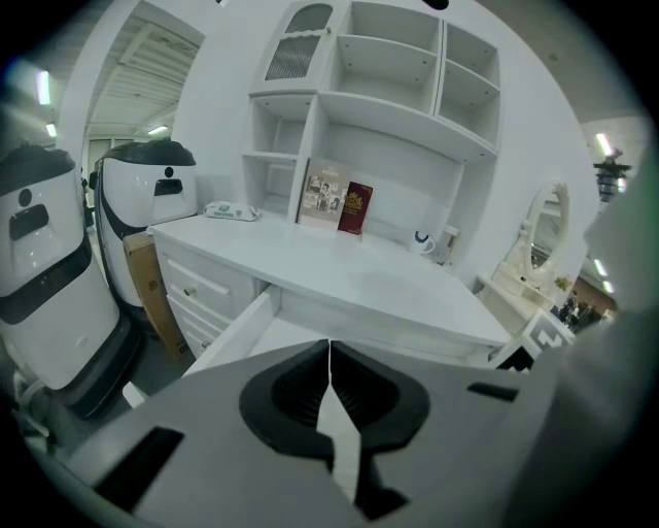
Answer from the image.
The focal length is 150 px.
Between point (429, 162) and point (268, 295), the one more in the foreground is point (268, 295).
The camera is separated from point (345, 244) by 52 cm.
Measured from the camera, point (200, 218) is 44 cm away.
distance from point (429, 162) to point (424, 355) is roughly 81 cm
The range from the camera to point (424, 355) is 32 cm.
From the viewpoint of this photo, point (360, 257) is 44 cm away.
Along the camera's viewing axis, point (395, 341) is 33 cm out.
